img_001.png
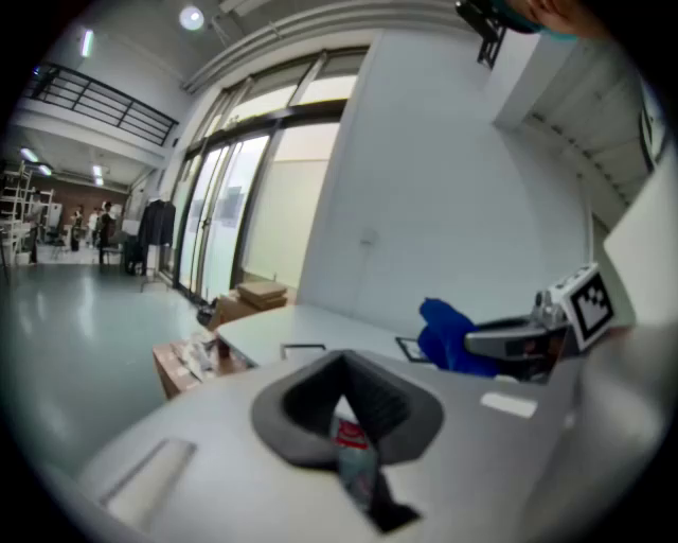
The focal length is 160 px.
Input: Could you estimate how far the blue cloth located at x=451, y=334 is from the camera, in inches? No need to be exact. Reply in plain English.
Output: Approximately 6 in.
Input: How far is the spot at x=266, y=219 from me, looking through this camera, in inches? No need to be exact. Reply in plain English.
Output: About 59 in.
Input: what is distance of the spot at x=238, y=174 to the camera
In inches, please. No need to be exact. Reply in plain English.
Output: That's 64 in.
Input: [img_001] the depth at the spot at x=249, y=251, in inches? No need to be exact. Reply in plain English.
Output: The camera is 62 in from the spot at x=249, y=251.
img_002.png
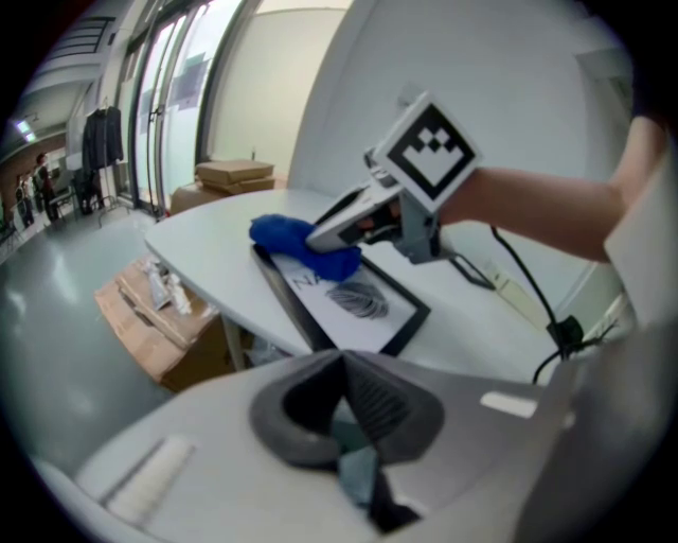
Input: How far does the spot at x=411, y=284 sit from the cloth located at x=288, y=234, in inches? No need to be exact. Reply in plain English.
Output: Approximately 8 in.
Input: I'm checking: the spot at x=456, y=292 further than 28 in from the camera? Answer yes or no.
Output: no
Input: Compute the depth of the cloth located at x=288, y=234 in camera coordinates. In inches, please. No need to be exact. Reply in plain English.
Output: About 7 in from the camera.
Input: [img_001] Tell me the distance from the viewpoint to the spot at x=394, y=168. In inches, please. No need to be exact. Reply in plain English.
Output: Its depth is about 34 in.
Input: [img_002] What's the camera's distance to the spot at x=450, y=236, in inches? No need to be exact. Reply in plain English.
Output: Close to 23 in.
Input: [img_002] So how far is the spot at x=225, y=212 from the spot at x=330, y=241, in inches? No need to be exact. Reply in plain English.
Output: It comes to 10 in.
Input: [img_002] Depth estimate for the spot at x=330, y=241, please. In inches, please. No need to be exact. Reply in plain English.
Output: 7 in.
